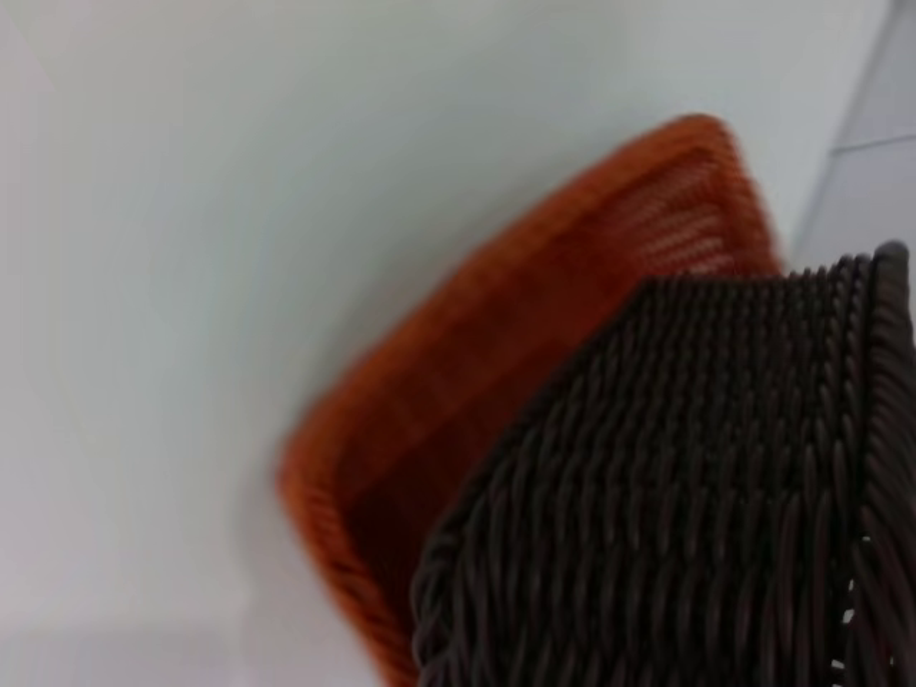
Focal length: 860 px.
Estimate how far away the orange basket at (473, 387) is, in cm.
43.1
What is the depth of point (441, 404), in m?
0.42
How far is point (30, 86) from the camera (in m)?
0.32
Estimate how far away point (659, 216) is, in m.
0.49
